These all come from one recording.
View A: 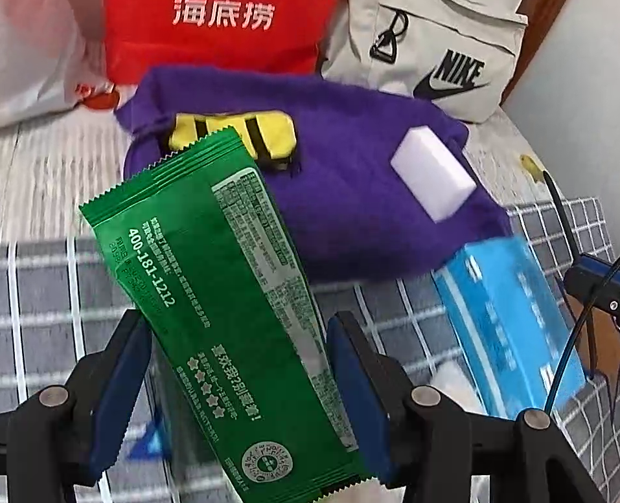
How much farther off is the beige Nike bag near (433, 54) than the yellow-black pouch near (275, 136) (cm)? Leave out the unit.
8.9

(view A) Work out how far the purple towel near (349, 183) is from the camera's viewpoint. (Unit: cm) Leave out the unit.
37.1

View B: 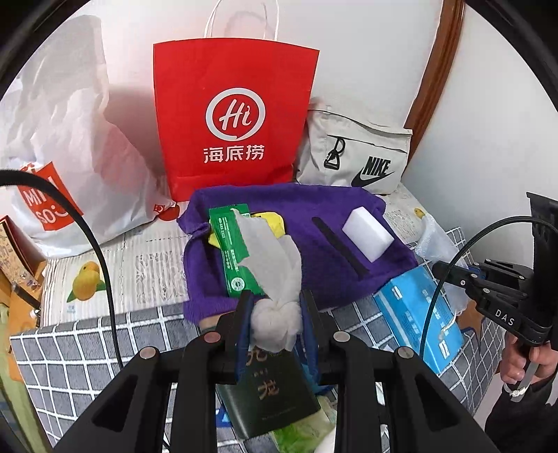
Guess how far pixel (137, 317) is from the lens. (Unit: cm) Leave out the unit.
20.3

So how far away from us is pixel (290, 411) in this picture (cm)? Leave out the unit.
14.2

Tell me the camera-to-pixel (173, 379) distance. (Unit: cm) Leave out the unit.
6.5

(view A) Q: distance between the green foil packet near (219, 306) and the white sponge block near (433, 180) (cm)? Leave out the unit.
30.9

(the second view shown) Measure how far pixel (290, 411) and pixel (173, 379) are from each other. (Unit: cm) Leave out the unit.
13.0

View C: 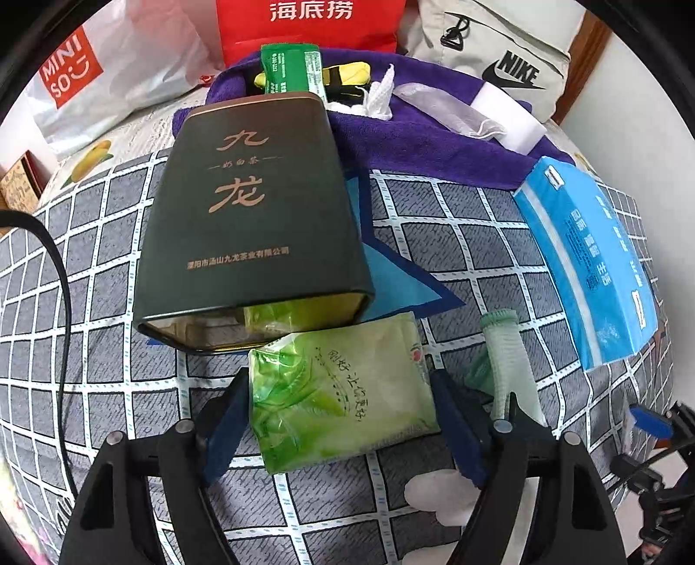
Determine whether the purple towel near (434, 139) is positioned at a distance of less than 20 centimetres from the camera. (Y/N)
Y

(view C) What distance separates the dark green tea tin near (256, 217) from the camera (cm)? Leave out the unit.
7.6

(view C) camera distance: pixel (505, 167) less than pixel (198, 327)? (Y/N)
N

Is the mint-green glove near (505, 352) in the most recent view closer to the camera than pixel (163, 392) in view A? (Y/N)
Y

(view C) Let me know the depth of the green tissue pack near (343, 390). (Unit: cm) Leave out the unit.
9.3

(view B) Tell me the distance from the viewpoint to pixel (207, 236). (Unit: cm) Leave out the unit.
27.5

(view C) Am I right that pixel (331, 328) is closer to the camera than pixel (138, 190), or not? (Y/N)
Y

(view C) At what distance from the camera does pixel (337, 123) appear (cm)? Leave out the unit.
13.2

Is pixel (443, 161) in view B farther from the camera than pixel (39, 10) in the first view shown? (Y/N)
Y

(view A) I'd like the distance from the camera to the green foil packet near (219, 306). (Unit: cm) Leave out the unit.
10.8

